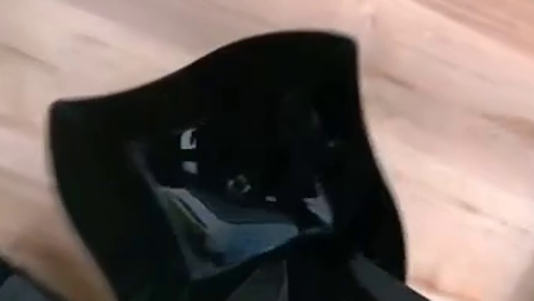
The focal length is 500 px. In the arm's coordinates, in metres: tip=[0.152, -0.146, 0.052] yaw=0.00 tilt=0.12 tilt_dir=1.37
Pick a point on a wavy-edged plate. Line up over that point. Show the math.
Wavy-edged plate: pixel (234, 178)
Where the gripper would land: (302, 202)
Gap right in the image: about -0.023 m
Gap up in the image: about 0.008 m
Image right, in the arm's axes = (cos(yaw), sin(yaw)) = (cos(0.00), sin(0.00)) = (1.000, 0.000)
Image up, in the arm's axes = (-sin(yaw), cos(yaw)) = (0.000, 1.000)
Move = gap right * image right + gap up * image up = -0.023 * (1.000, 0.000) + 0.008 * (0.000, 1.000) = (-0.023, 0.008) m
Goal = tip + move = (0.152, -0.146) + (-0.023, 0.008) = (0.129, -0.138) m
Distance to move = sqrt((-0.023)^2 + 0.008^2) = 0.024 m
Already lined up (within 0.02 m)? 0.024 >= 0.02, so no
